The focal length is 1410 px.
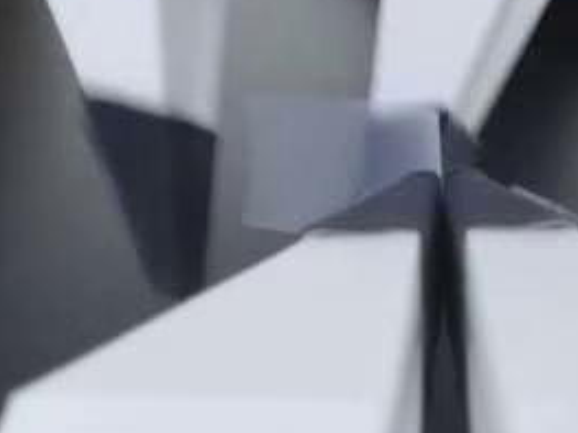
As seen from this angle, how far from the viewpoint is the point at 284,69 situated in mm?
535

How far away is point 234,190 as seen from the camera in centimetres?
48.3

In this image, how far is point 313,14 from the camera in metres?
0.564

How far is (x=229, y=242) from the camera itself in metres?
0.464

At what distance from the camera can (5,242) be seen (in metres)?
0.457

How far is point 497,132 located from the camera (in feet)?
1.695

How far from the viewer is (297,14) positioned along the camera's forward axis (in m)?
0.563

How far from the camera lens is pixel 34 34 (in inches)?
21.27

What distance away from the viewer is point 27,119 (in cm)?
50.2
